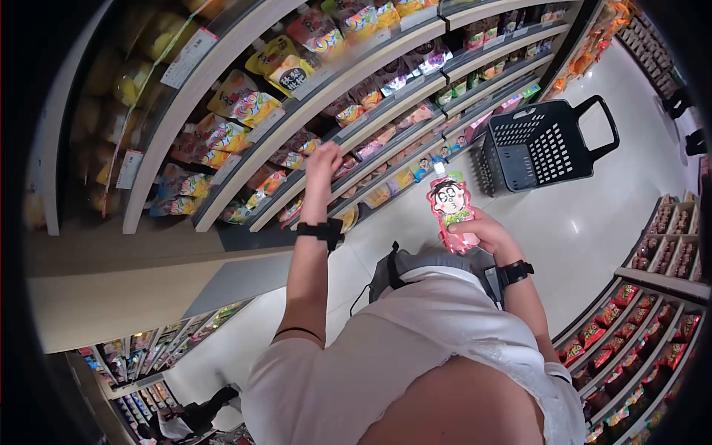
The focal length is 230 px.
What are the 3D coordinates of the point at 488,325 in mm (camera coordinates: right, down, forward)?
(135, 111, 216)

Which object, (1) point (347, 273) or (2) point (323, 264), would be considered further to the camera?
(1) point (347, 273)

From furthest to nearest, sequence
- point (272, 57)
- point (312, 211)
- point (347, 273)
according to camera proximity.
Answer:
1. point (347, 273)
2. point (312, 211)
3. point (272, 57)

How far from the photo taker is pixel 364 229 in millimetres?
1413

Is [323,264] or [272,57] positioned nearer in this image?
[272,57]

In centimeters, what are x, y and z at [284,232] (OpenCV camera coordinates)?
(-36.4, 2.0, 93.1)

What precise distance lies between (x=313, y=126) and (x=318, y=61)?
0.29 meters

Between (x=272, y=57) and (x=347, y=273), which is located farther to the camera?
(x=347, y=273)

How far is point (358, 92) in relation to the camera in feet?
1.64

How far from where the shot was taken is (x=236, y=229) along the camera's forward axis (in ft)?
2.25

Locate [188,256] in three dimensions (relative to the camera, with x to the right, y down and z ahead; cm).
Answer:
(-55.4, 8.9, 53.2)

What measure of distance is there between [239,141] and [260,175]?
188 millimetres

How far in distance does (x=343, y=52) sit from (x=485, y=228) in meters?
0.43

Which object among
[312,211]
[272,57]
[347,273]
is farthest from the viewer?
[347,273]

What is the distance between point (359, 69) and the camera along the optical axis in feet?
1.18

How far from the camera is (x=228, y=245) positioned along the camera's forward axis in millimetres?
695

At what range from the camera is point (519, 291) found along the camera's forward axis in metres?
0.34

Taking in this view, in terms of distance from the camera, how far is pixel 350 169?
2.689 ft

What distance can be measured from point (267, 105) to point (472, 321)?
0.48 m

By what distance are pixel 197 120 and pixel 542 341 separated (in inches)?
28.34

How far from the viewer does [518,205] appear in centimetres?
119.4

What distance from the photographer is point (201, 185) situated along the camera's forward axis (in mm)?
419

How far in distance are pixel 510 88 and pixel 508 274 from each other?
3.504 feet
